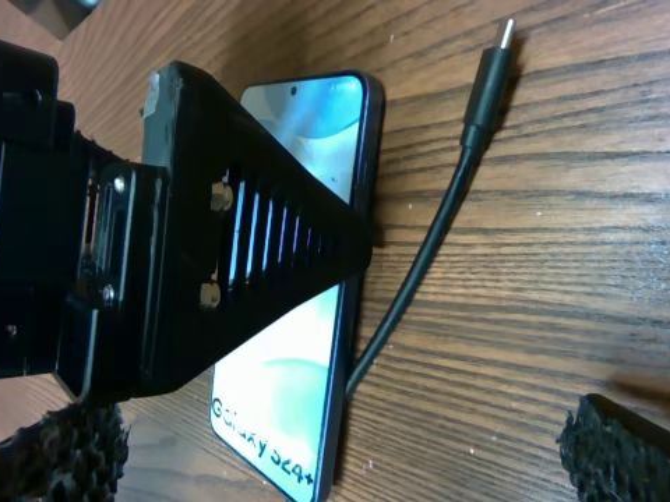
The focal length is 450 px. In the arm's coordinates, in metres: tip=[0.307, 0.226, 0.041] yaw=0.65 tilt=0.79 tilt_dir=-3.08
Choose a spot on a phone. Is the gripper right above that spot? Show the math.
Phone: at (281, 377)
Spot straight below the gripper: (467, 363)
Offset right in the picture ≈ -0.073 m
Offset up in the picture ≈ -0.017 m
Picture right, in the arm's axes = (cos(yaw), sin(yaw)) = (cos(0.65), sin(0.65)) = (0.796, 0.605)
Picture up, in the arm's axes = (-sin(yaw), cos(yaw)) = (-0.605, 0.796)
Move = offset right * picture right + offset up * picture up = -0.073 * (0.796, 0.605) + (-0.017) * (-0.605, 0.796) = (-0.048, -0.058) m
Target = tip + move = (0.307, 0.226) + (-0.048, -0.058) = (0.259, 0.168) m
Distance to move = sqrt((-0.048)^2 + (-0.058)^2) = 0.075 m
Lined up (within 0.02 m)? 0.075 >= 0.02, so no
